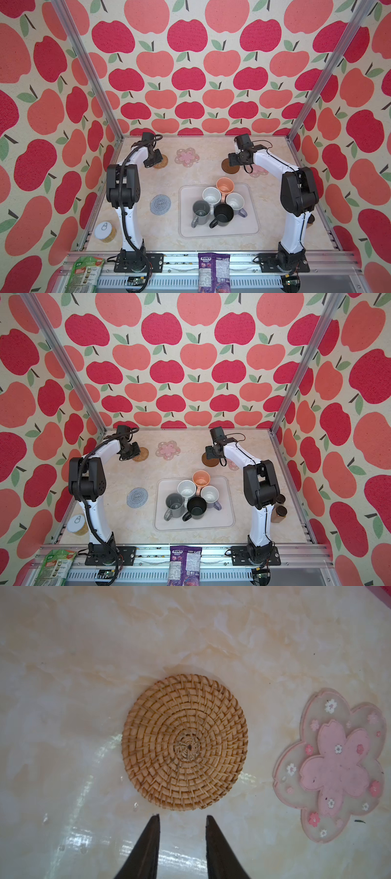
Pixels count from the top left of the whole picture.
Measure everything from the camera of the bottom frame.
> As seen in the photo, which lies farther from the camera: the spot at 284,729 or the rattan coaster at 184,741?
The spot at 284,729.
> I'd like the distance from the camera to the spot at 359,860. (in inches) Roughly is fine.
9 in.
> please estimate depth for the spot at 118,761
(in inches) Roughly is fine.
5 in.
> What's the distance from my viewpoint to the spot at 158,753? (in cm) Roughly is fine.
13 cm.
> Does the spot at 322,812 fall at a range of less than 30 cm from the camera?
Yes.
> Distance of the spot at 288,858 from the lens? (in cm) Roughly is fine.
19 cm.
